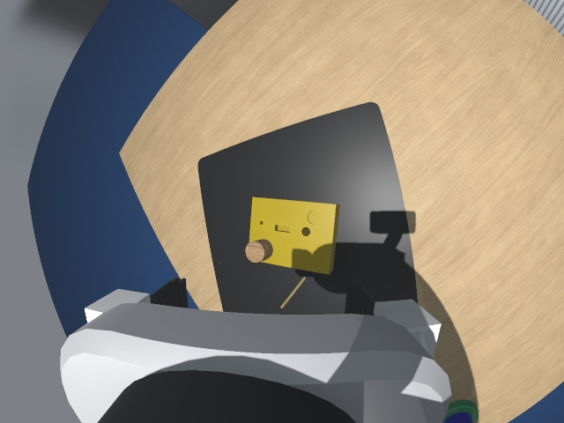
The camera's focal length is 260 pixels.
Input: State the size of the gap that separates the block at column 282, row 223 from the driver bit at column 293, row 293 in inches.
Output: ~0.7 inches
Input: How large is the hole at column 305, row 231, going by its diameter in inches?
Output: ~0.6 inches
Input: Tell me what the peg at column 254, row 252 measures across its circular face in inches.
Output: ~1.4 inches
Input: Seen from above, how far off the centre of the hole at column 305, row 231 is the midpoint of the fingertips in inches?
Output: ~2.8 inches
